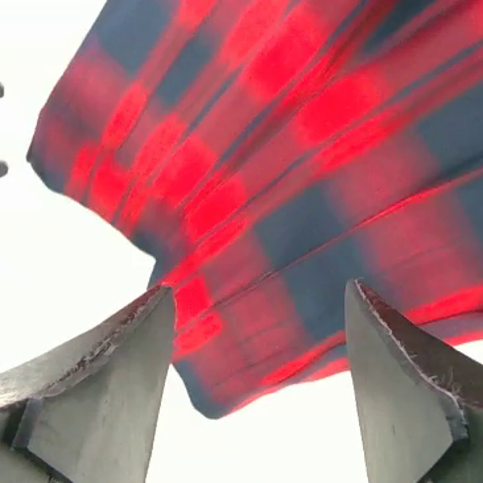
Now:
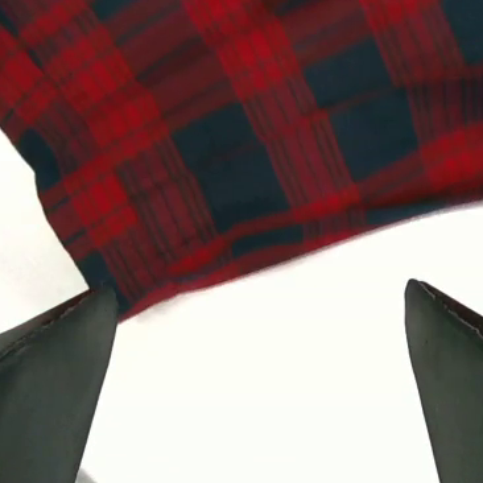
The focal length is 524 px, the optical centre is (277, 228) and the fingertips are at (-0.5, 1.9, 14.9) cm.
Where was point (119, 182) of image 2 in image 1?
[208, 285]
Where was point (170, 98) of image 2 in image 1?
[248, 184]
